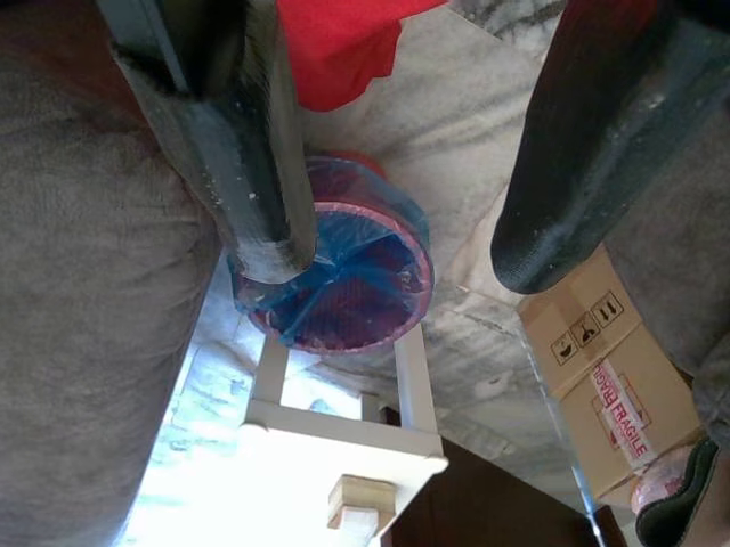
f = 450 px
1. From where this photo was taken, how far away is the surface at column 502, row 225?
4.0 in
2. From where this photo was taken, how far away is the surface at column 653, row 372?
26.6 in
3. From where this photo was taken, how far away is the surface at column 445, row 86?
28.8 in
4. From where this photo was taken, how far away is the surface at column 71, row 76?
10.0 in
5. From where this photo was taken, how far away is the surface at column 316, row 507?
33.6 in
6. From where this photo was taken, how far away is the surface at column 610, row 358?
29.7 in
